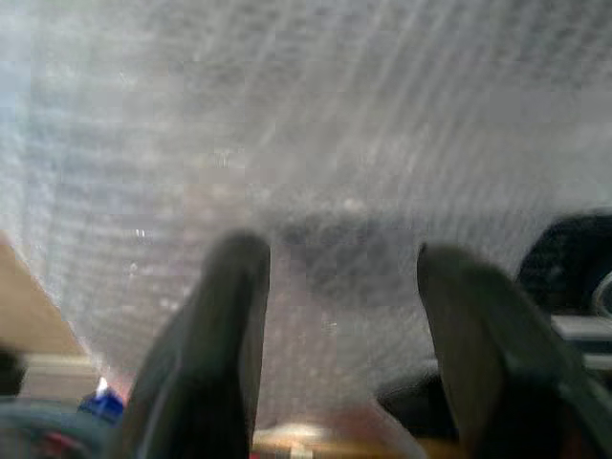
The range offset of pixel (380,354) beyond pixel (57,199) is 6.9 cm.
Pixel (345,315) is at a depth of 14.8 cm.
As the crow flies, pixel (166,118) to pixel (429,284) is 7.5 cm.
